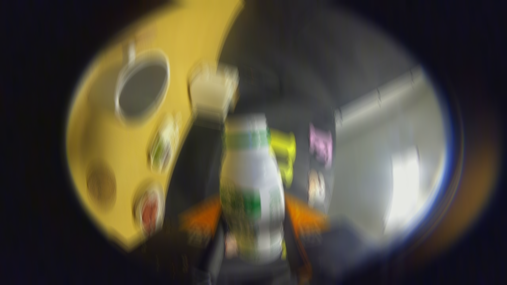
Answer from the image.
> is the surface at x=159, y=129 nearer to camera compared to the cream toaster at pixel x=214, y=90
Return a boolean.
True
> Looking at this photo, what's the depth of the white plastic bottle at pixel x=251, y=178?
I'd estimate 86 mm.
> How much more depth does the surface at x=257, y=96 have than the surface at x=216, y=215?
It's 978 mm farther away.
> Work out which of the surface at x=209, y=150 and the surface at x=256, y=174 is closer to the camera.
The surface at x=256, y=174 is in front.
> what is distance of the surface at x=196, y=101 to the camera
Depth: 508 mm.
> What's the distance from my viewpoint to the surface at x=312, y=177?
Estimated at 1105 mm.
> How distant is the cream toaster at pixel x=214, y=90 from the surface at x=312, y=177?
They're about 1118 mm apart.
